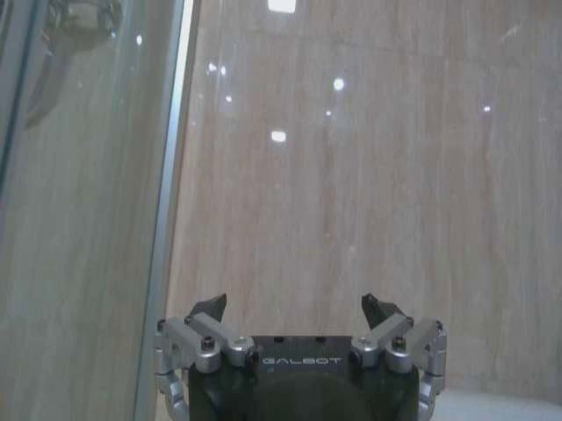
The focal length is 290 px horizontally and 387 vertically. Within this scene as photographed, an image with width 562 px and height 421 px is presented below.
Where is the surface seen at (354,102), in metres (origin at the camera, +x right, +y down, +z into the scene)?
(0.177, -0.218, 0.707)

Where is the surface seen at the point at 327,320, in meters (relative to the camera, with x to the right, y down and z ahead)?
(0.096, 0.165, 0.623)

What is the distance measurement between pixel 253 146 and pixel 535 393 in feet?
2.40

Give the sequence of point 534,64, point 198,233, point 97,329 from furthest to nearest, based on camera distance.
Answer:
point 534,64 → point 198,233 → point 97,329

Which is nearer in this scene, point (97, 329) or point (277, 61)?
point (97, 329)

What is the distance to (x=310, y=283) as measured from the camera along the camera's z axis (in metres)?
0.63

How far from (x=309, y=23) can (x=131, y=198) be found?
53.0 centimetres

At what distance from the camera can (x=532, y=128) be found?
0.72 metres

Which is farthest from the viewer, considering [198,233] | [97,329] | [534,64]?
[534,64]

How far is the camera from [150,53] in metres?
0.64

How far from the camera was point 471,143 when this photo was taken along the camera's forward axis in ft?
2.32

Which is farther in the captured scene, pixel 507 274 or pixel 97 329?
pixel 507 274

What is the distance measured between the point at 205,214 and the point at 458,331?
1.951 feet

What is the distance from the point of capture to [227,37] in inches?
27.96

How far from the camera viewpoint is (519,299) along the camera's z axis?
2.115 feet

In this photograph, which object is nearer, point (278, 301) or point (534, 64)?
point (278, 301)

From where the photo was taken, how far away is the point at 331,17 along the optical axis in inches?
28.90

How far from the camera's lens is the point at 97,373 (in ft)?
1.71

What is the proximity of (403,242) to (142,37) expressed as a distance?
2.234ft

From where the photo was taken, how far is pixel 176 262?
0.61m

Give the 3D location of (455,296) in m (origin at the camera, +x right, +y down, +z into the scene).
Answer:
(0.392, 0.131, 0.647)

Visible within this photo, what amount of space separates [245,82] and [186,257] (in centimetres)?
34.1

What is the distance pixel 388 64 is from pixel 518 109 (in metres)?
0.34
